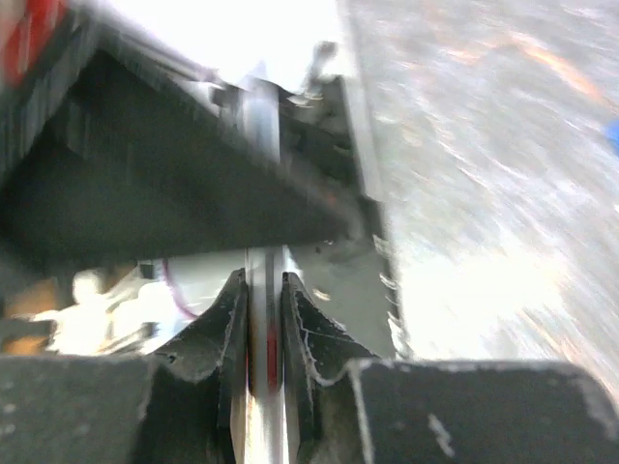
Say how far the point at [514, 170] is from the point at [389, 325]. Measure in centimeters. It's about 14.4 centimeters.
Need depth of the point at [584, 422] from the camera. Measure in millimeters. The camera is 33 millimeters from the point at [584, 422].
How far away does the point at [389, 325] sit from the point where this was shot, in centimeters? I'd say 33.8 centimeters.
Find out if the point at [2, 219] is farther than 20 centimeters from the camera nope
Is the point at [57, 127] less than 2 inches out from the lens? nope
